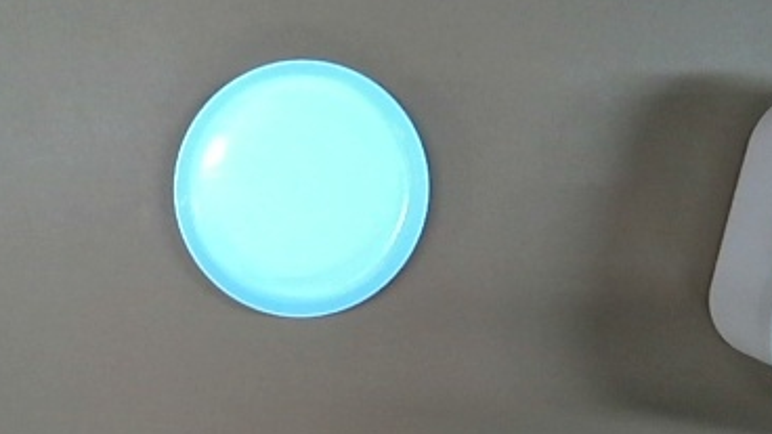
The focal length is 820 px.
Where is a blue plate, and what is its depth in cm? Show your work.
Position in the image: (301, 177)
Edges: (302, 61), (302, 315)
Size in pixels = 315 − 61 = 254 px
Actual size ≈ 18.4 cm
Distance from the camera = focal length × actual size / size in pixels = 820 × 18.4 / 254 = 59.4 cm
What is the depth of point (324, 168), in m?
0.600
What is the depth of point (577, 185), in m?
0.605
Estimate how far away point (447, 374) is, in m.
0.628
